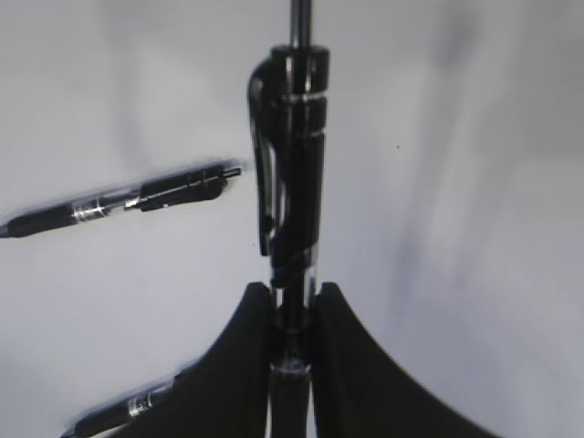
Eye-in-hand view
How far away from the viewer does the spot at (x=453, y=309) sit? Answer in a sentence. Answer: The depth is 224 mm.
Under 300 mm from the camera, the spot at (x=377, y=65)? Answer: Yes
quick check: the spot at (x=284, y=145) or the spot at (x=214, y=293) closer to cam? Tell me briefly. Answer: Should be the spot at (x=284, y=145).
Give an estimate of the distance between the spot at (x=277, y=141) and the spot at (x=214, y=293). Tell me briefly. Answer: Estimated: 171 mm.
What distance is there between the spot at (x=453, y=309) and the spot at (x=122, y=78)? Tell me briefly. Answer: Roughly 199 mm.
